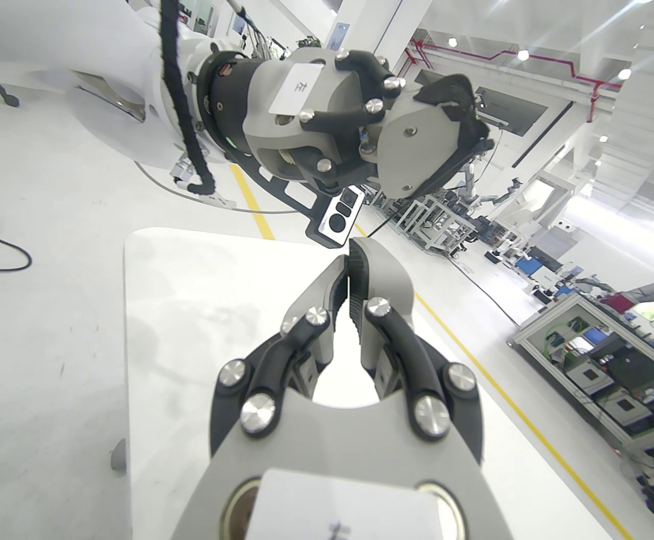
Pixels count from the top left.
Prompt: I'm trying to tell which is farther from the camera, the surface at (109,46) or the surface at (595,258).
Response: Of the surface at (109,46) and the surface at (595,258), the one with the larger depth is the surface at (595,258).

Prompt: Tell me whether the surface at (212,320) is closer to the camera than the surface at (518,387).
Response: yes

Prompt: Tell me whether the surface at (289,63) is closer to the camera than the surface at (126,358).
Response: yes

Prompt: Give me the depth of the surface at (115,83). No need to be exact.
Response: Measured from the camera, the surface at (115,83) is 143 millimetres away.

